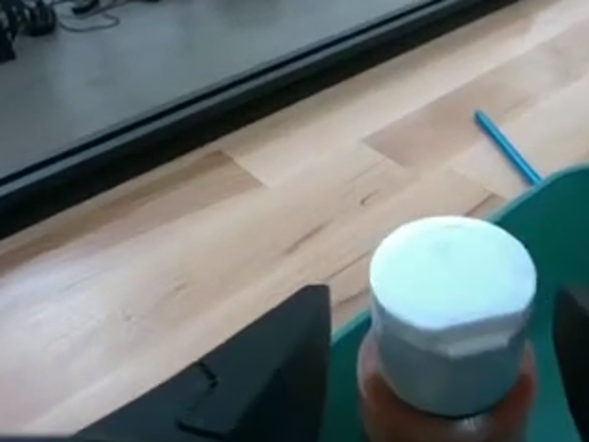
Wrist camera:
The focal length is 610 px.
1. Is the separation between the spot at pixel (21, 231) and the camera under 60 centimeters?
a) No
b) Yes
b)
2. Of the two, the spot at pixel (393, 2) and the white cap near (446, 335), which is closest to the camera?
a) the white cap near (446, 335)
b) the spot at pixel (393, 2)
a)
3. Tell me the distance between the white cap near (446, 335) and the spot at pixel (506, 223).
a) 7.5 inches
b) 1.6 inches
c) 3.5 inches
c)
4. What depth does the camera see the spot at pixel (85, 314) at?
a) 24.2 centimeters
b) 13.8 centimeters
a)
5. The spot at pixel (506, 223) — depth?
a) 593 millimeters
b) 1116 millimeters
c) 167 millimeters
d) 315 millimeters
c)
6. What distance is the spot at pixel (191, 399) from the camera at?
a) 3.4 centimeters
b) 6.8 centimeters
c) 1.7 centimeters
b)
